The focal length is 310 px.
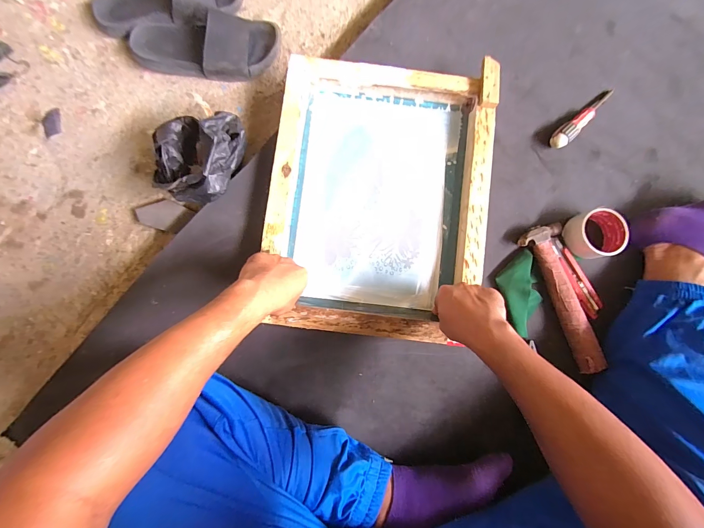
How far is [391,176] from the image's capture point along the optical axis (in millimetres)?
577

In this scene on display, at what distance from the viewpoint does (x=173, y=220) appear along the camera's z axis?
0.569 meters

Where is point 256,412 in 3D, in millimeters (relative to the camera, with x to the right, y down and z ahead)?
(-136, 212, 439)

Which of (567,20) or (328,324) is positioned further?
(567,20)

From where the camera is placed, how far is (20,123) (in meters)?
0.577

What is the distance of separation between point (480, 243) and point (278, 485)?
0.475 metres

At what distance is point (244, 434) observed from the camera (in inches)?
16.16

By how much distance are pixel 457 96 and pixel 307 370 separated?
21.90 inches

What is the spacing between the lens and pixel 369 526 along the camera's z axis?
17.33 inches

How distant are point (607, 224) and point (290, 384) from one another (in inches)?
24.52

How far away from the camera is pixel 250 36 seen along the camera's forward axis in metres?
0.575

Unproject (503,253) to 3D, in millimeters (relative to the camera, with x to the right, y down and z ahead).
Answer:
(276, -19, 562)

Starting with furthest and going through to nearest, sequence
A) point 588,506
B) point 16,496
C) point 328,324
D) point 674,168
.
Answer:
point 674,168, point 328,324, point 588,506, point 16,496

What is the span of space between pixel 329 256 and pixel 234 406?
0.911ft

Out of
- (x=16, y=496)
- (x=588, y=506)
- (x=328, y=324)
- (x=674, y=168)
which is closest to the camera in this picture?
(x=16, y=496)

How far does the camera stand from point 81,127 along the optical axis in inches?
23.28

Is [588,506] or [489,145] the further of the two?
[489,145]

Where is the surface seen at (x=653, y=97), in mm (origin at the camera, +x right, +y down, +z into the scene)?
(566, -313, 579)

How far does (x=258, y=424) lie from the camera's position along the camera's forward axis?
1.398ft

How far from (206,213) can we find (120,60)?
0.377 metres

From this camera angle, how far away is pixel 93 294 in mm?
556

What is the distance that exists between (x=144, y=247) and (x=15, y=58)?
0.440 meters

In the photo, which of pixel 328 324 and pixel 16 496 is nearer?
pixel 16 496
